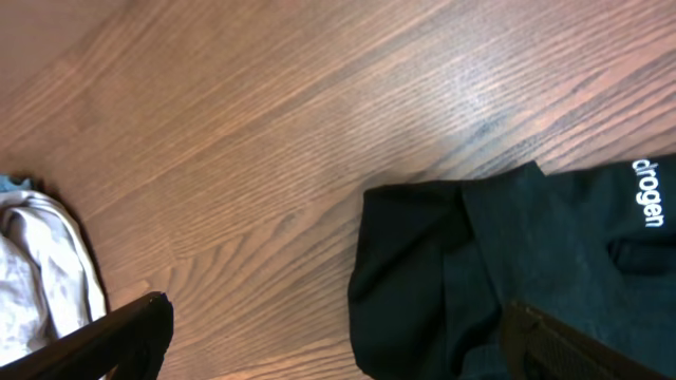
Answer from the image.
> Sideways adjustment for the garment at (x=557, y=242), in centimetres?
right by 14.0
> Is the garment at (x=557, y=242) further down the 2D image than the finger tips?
no
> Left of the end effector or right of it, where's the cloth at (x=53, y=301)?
left
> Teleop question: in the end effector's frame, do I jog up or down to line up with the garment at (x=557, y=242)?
down
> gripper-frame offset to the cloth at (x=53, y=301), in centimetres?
left by 29.5; down by 18.5; forward by 19.3
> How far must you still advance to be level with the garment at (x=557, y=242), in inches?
4.4
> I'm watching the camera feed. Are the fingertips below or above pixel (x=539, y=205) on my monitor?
below
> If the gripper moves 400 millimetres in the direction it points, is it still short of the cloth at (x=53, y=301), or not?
no
